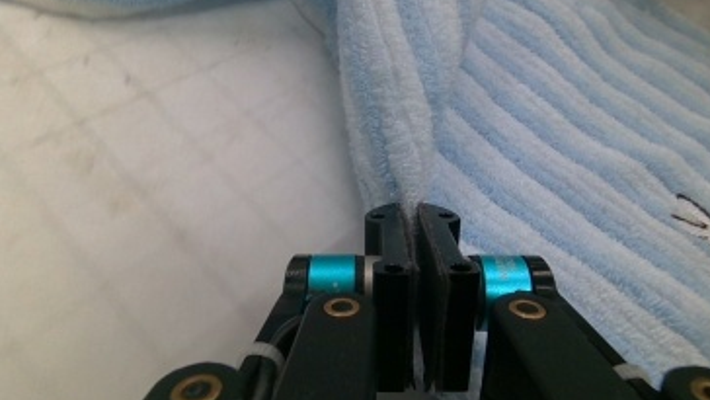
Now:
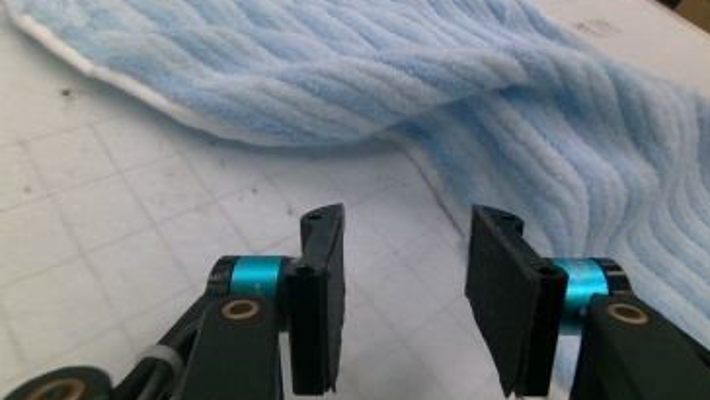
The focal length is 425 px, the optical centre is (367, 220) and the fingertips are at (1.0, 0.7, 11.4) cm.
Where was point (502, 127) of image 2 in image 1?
out of view
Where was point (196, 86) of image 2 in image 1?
out of view
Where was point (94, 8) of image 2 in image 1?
out of view
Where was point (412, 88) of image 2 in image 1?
out of view
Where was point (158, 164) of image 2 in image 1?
out of view
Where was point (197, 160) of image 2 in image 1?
[17, 34]
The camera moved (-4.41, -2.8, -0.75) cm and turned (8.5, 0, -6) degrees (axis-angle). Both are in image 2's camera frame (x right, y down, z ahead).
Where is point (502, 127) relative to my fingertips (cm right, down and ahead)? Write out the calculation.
Match in image 1: out of view, so can't triangulate
Estimated depth ≈ 16.4 cm
Right of the camera = (x − centre x) × depth ÷ focal length = (502 − 367) × 16.4 ÷ 425 = 5.2 cm
Down from the camera = (y − centre y) × depth ÷ focal length = (127 − 220) × 16.4 ÷ 425 = -3.6 cm
From the fingertips = (right, down, depth) − fingertips = (5.2, -3.6, 16.4) − (1.0, 0.7, 11.4) = (4.2, -4.3, 5.0) cm
If I closed now, would that point be between the fingertips? no
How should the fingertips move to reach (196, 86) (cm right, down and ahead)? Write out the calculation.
Match in image 1: out of view, so can't triangulate
Estimated depth ≈ 15.1 cm
Right of the camera = (x − centre x) × depth ÷ focal length = (196 − 367) × 15.1 ÷ 425 = -6.1 cm
Down from the camera = (y − centre y) × depth ÷ focal length = (86 − 220) × 15.1 ÷ 425 = -4.8 cm
From the fingertips = (right, down, depth) − fingertips = (-6.1, -4.8, 15.1) − (1.0, 0.7, 11.4) = (-7.1, -5.5, 3.7) cm
If I closed now, would that point be between the fingertips? no
